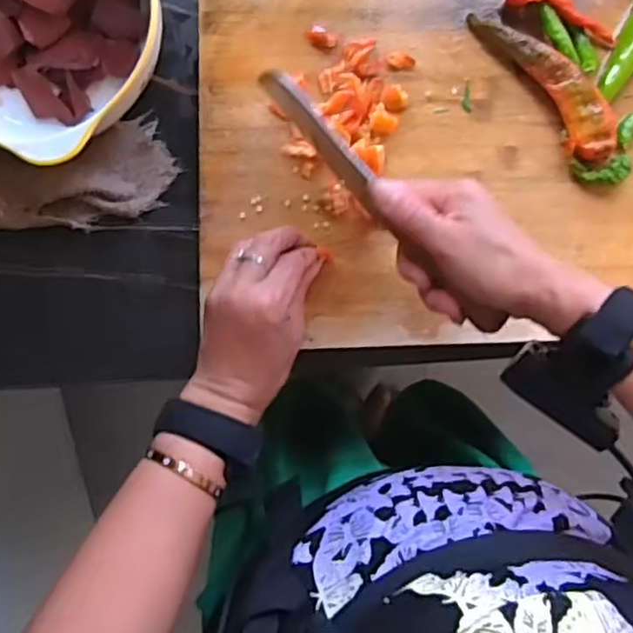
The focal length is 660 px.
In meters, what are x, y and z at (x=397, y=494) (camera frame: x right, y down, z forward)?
(0.051, 0.103, 0.437)

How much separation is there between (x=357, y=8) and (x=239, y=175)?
163 millimetres

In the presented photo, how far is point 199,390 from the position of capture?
44.1 cm

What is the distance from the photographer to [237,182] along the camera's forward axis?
49.9cm

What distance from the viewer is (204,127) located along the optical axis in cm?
49.4

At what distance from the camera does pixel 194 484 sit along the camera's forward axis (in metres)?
0.416

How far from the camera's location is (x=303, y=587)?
1.327 ft

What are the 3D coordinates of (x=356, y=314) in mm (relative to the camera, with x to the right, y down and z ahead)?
(30, -9, 509)

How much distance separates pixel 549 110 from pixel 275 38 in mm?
223

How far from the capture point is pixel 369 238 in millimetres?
502

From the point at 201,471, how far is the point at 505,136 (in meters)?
0.327

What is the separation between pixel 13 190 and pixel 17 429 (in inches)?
13.23

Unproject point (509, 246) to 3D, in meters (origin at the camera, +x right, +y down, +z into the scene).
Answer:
(0.111, -0.045, 0.378)

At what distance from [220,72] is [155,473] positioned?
0.290 metres

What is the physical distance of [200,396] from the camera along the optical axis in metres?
0.438

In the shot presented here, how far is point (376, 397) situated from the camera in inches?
47.97

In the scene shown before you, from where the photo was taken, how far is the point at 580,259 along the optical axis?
0.510m
